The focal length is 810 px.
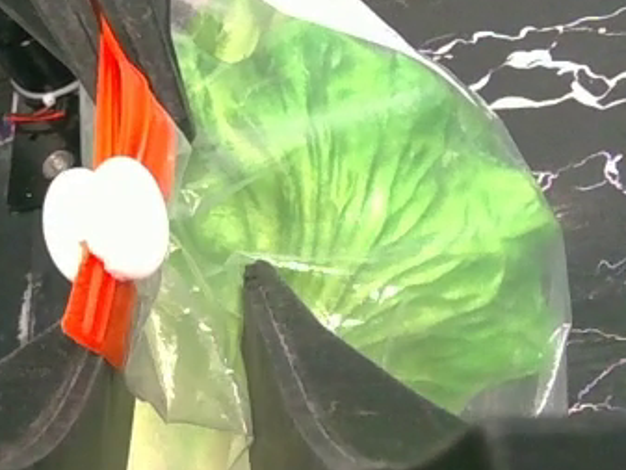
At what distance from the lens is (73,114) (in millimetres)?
480

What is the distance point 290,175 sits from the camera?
0.166 metres

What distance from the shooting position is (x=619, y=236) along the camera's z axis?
14.69 inches

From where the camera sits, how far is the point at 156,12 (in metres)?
0.143

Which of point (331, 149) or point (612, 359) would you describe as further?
point (612, 359)

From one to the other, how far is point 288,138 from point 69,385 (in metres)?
0.091

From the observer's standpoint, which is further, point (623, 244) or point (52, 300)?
point (52, 300)

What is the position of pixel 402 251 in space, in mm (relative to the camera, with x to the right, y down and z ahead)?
(18, 3, 173)

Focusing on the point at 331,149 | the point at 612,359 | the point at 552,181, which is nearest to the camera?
the point at 331,149

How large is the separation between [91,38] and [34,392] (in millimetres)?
76

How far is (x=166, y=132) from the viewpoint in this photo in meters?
0.136

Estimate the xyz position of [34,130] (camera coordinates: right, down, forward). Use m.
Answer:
(-0.174, -0.065, 0.481)

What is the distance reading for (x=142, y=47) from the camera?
13.9cm

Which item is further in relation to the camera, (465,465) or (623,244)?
(623,244)

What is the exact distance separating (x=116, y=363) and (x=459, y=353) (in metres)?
0.091

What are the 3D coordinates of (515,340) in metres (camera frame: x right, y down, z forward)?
(0.043, 0.023, 0.185)

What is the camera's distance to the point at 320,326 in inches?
4.43

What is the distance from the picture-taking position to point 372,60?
182mm

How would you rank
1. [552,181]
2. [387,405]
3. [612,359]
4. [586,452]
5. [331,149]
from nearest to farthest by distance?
1. [586,452]
2. [387,405]
3. [331,149]
4. [612,359]
5. [552,181]

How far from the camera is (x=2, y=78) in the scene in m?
0.515

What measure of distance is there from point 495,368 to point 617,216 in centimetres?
21.7

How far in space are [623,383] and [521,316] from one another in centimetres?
18.2
